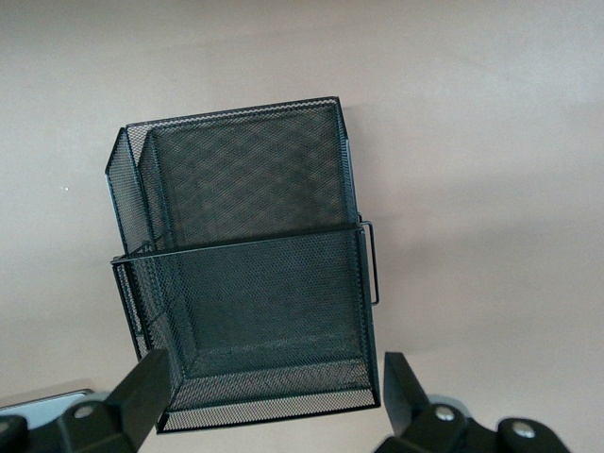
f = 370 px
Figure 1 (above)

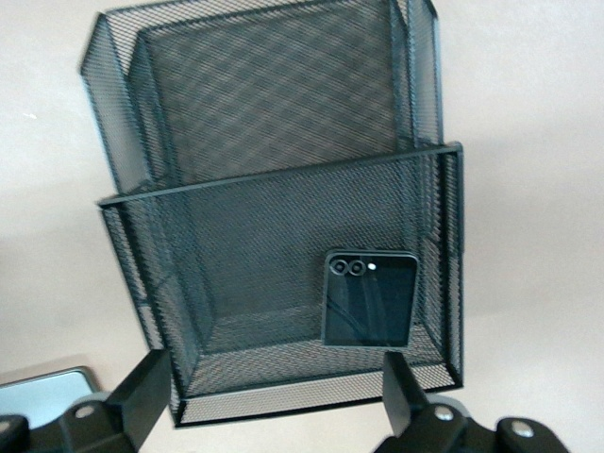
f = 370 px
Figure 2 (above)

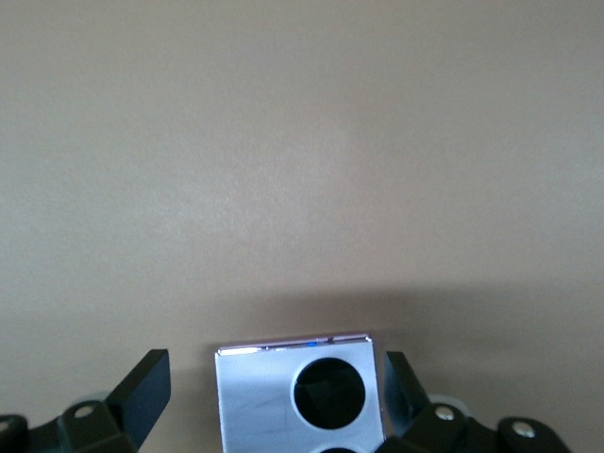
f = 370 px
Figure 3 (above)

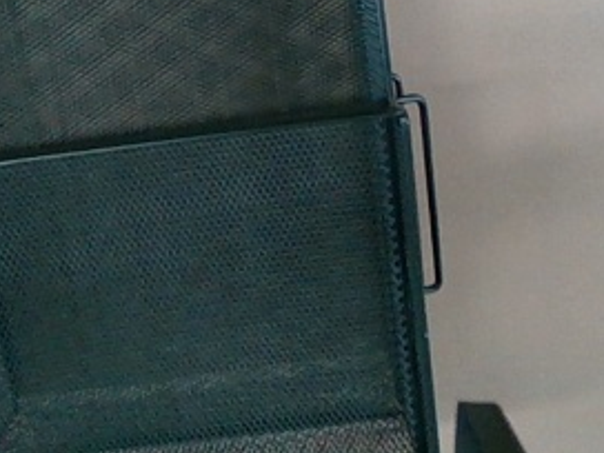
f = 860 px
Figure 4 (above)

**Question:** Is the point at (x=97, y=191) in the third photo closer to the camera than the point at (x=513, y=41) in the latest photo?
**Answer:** yes

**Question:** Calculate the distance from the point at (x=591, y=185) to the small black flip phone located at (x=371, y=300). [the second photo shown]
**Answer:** 0.319 m

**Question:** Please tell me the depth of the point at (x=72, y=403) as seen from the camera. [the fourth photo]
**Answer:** 0.548 m

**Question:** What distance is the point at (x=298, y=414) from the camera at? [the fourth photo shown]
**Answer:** 0.536 m

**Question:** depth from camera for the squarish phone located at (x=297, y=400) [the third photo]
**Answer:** 0.170 m

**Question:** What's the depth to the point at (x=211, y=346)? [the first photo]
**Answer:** 0.535 m

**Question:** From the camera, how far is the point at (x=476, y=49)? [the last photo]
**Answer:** 0.495 m

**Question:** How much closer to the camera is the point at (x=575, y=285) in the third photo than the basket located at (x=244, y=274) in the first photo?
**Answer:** 0.332 m

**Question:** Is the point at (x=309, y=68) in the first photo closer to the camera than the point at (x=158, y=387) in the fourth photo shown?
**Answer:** yes

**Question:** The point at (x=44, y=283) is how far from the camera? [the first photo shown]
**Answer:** 0.518 m

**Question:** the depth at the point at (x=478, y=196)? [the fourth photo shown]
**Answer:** 0.524 m

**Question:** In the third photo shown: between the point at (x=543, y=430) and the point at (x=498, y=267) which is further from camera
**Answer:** the point at (x=498, y=267)

